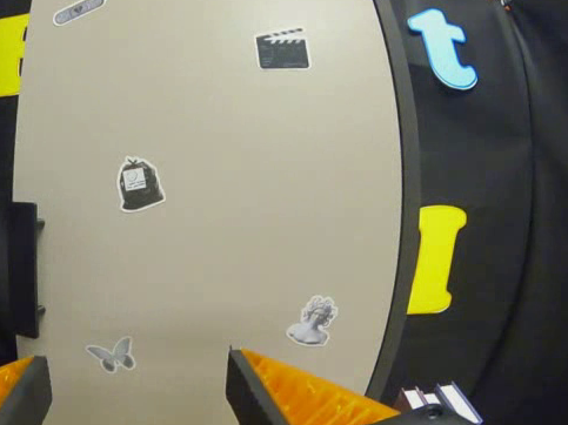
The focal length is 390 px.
Input: What's the camera depth reading for the spot at (255, 69)?
Output: around 29.1 cm
Input: Camera distance of the spot at (205, 108)?
Output: around 28.9 cm
Input: How much distance lies between the spot at (368, 159) and the spot at (159, 355), point to point?
Output: around 25.0 cm
